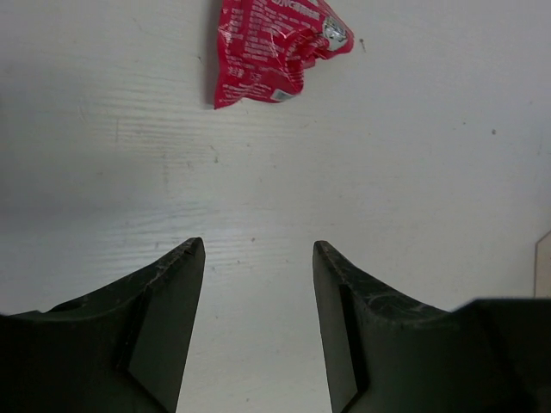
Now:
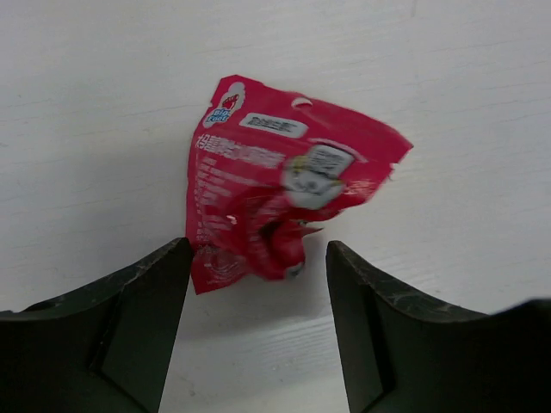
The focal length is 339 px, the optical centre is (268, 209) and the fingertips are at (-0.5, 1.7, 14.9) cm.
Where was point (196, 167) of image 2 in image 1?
out of view
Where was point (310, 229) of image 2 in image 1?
[315, 62]
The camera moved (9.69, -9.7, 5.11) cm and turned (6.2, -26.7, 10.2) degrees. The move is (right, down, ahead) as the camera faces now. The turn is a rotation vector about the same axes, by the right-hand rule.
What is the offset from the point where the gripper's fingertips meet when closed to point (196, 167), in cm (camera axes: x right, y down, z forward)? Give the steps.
Same point in image 1: out of view, so can't triangulate
Estimated depth ≈ 13.0 cm
Right of the camera = (x - centre x) × depth / focal length = (196 - 268) × 13.0 / 339 = -2.8 cm
Down from the camera = (y - centre y) × depth / focal length = (167 - 209) × 13.0 / 339 = -1.6 cm
Offset = (right, down, depth) - fingertips = (-2.8, -1.6, 13.0) - (-0.5, 1.7, 14.9) = (-2.3, -3.3, -1.9) cm
Between the fingers? no
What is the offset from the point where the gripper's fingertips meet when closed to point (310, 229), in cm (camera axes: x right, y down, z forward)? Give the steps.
Same point in image 1: (315, 62)
Lens distortion: small
Corrected for the turn = (315, 62) rotated by (-6.2, 26.7, -10.2) degrees = (464, 61)
Disparity in y = 61 - 229 = -168 px
Pixels from centre = 61 - 209 = -148 px
Depth = (focal length × move down - pixels from centre × move ahead) / disparity = (339 × (-9.7) - (-148) × 5.11) / (-168) = (-3288.3 - (-756.28)) / (-168) = -2532.02 / (-168) = 15.1 cm
Right of the camera = (x - centre x) × depth / focal length = (310 - 268) × 15.1 / 339 = 1.9 cm
Down from the camera = (y - centre y) × depth / focal length = (229 - 209) × 15.1 / 339 = 0.9 cm
Offset = (right, down, depth) - fingertips = (1.9, 0.9, 15.1) - (-0.5, 1.7, 14.9) = (2.4, -0.8, 0.2) cm
Between the fingers? maybe
